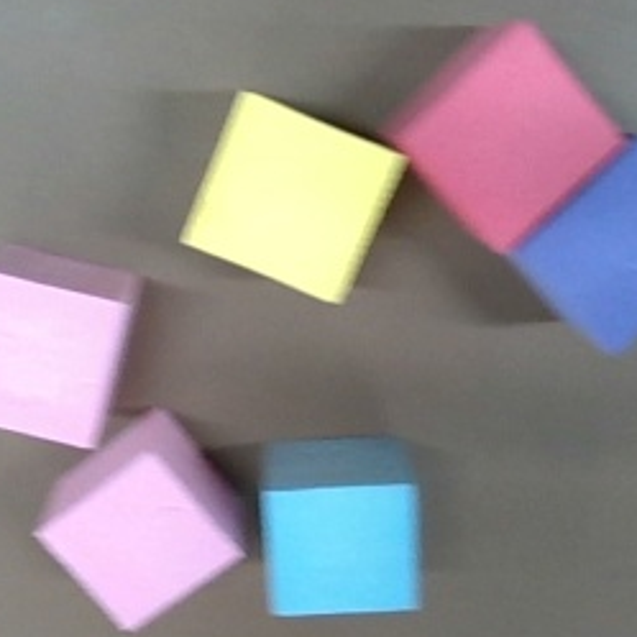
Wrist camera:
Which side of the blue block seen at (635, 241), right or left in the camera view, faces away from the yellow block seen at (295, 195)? right
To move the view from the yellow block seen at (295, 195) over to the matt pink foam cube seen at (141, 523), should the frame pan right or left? left
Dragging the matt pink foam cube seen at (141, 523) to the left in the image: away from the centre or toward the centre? away from the centre
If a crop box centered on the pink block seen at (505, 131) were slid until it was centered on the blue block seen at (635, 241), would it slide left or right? right
